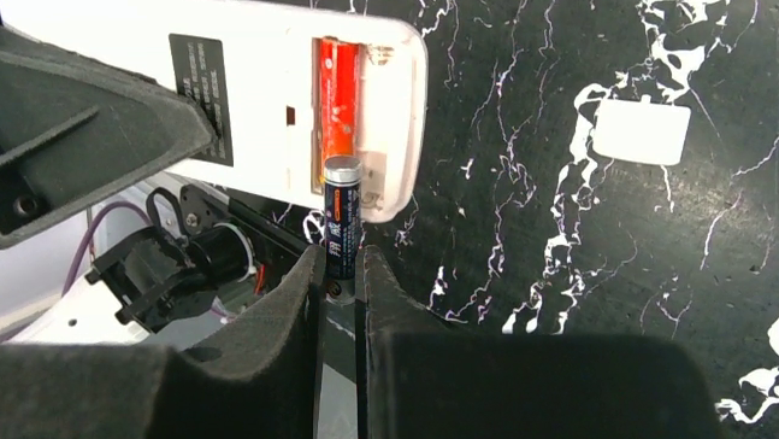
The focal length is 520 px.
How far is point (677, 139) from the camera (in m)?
0.302
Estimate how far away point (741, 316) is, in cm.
30.9
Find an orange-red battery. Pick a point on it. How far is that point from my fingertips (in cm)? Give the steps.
Where the fingertips would meet: at (341, 256), depth: about 14.9 cm
Orange-red battery: at (337, 53), depth: about 12.6 cm
Forward = object depth - fingertip depth = 12.6 - 14.9 = -2.3 cm
Right of the fingertips: about 0.0 cm
Down from the fingertips: about -5.2 cm
Total distance = sqrt(forward^2 + right^2 + down^2) = sqrt((-2.3)^2 + 0.0^2 + (-5.2)^2) = 5.7 cm
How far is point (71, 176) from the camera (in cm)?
16.0
